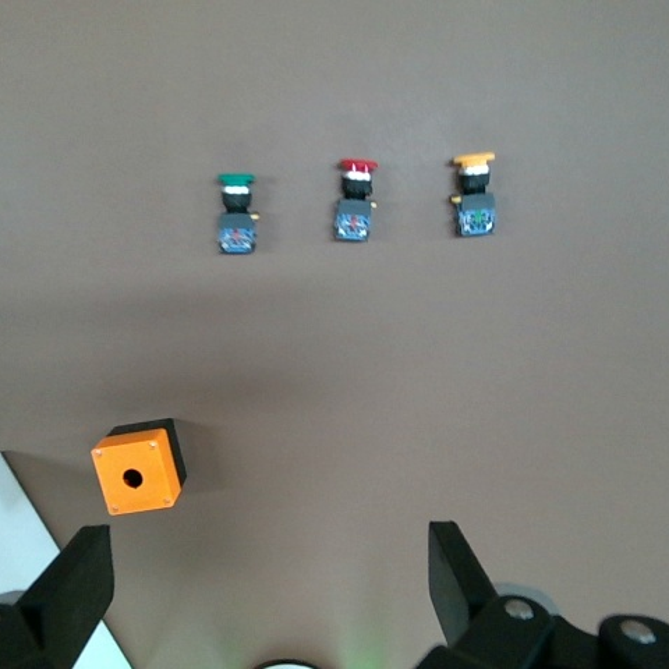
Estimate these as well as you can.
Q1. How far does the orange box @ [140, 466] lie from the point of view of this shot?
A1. 0.57 metres

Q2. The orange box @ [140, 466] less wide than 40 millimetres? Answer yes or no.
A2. no

